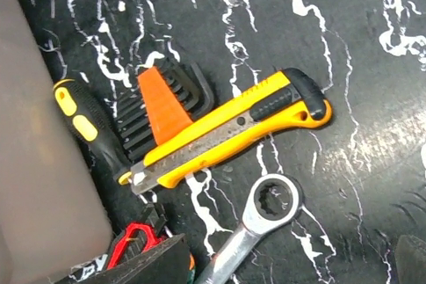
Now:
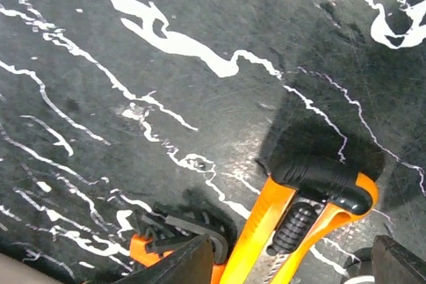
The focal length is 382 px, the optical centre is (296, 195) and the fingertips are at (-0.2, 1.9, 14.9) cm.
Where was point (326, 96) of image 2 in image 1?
[339, 55]
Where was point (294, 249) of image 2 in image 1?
[258, 122]
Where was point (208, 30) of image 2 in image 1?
out of view
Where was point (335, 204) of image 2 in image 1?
[305, 103]
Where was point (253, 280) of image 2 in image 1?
[208, 140]
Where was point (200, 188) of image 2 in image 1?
[225, 67]
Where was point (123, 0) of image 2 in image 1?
out of view
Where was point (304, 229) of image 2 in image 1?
[275, 109]
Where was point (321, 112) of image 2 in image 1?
[329, 61]
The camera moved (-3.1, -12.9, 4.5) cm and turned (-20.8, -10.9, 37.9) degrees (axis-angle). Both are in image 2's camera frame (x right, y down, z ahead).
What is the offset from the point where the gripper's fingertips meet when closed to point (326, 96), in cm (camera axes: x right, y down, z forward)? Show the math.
In image 1: (339, 55)
Lens distortion: small
With the camera's turn undone = (339, 55) rotated by (20.8, 10.9, -37.9) degrees = (254, -152)
Parallax in y = -152 - 96 = -248 px
Pixels from centre = -152 - 195 = -347 px
Depth = (focal length × move down - pixels from centre × move ahead) / parallax = (382 × (-12.9) - (-347) × 4.5) / (-248) = (-4927.8 - (-1561.5)) / (-248) = -3366.3 / (-248) = 13.6 cm
Right of the camera = (x - centre x) × depth / focal length = (326 - 296) × 13.6 / 382 = 1.1 cm
Down from the camera = (y - centre y) × depth / focal length = (96 - 195) × 13.6 / 382 = -3.5 cm
Offset = (right, down, depth) - fingertips = (1.1, -3.5, 13.6) - (-0.2, 1.9, 14.9) = (1.3, -5.4, -1.3) cm
Between the fingers? no
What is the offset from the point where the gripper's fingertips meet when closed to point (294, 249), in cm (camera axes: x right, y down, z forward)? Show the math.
In image 1: (258, 122)
Lens distortion: small
With the camera's turn undone = (258, 122) rotated by (20.8, 10.9, -37.9) degrees = (236, -5)
Parallax in y = -5 - 249 = -254 px
Pixels from centre = -5 - 195 = -200 px
Depth = (focal length × move down - pixels from centre × move ahead) / parallax = (382 × (-12.9) - (-200) × 4.5) / (-254) = (-4927.8 - (-900)) / (-254) = -4027.8 / (-254) = 15.9 cm
Right of the camera = (x - centre x) × depth / focal length = (294 - 296) × 15.9 / 382 = -0.1 cm
Down from the camera = (y - centre y) × depth / focal length = (249 - 195) × 15.9 / 382 = 2.2 cm
Offset = (right, down, depth) - fingertips = (-0.1, 2.2, 15.9) - (-0.2, 1.9, 14.9) = (0.1, 0.3, 1.0) cm
Between the fingers? yes
